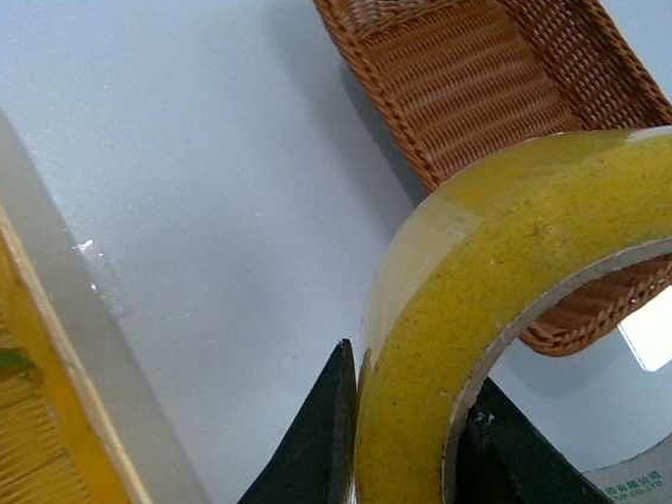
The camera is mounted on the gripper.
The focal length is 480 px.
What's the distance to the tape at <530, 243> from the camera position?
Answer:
0.067 meters
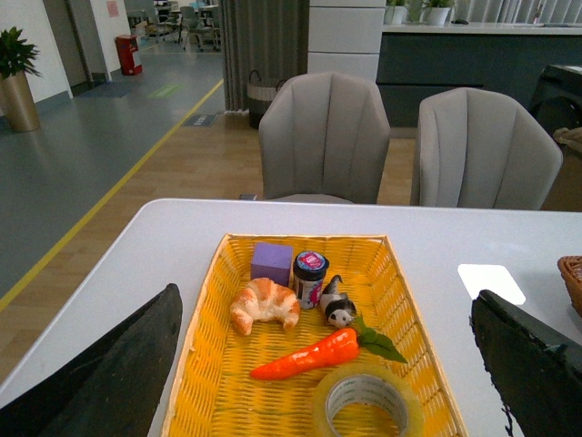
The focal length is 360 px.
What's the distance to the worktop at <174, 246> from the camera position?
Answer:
0.714 meters
